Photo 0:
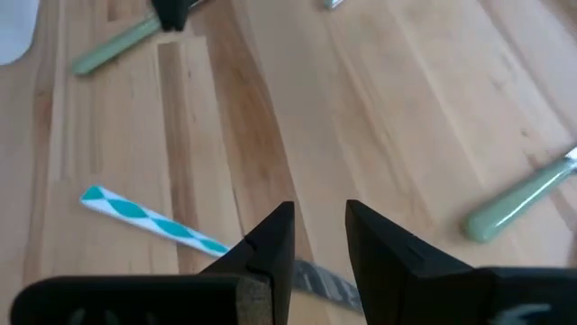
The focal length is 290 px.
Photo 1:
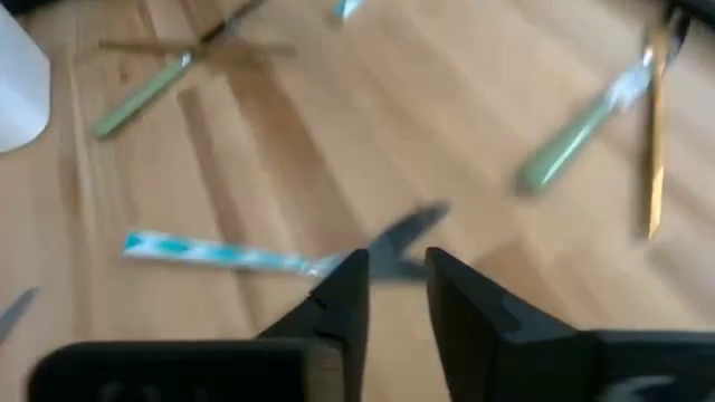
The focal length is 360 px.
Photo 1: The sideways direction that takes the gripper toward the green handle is left.
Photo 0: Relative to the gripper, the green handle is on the right.
